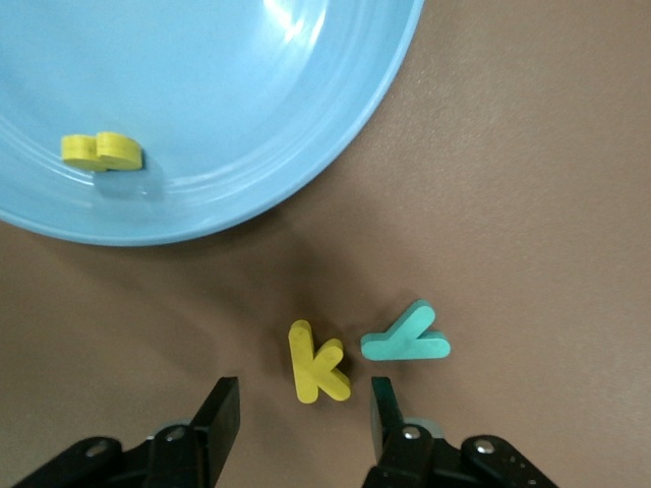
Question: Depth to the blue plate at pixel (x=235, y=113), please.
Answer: ~14.2 cm.

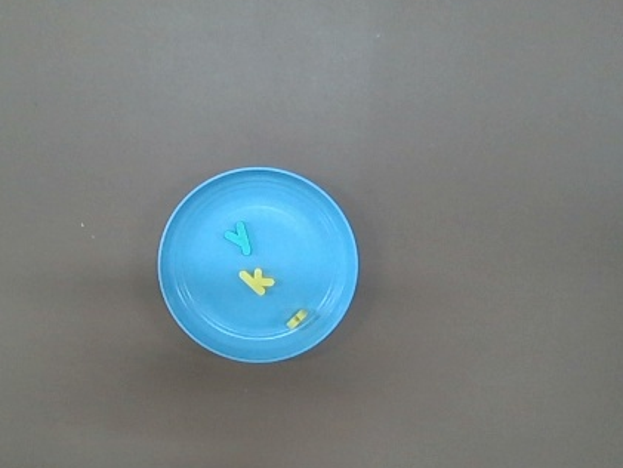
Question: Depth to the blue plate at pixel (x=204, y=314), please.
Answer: ~58.1 cm.

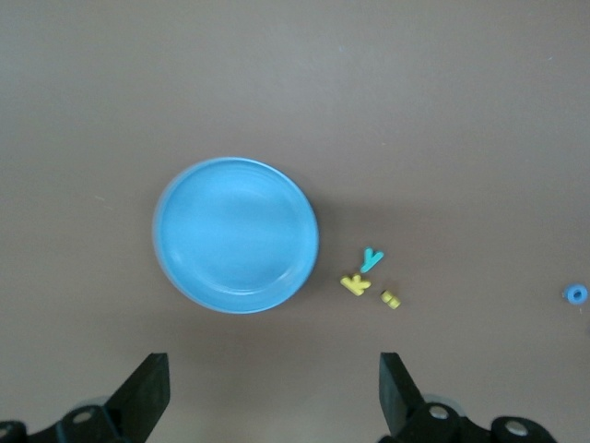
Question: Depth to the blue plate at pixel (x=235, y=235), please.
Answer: ~45.4 cm.

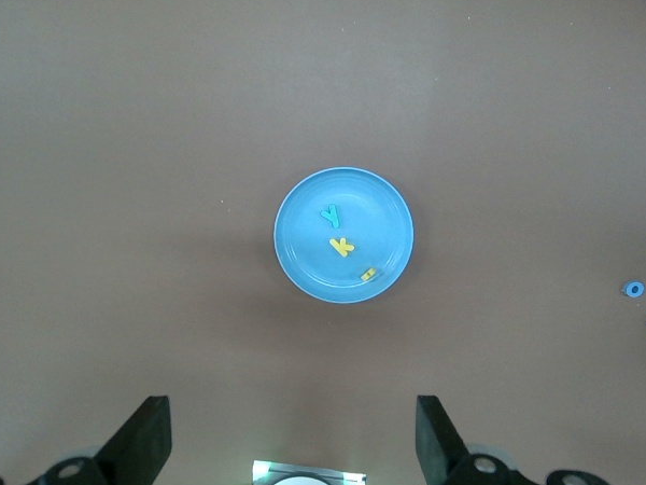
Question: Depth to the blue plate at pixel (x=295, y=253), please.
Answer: ~61.4 cm.

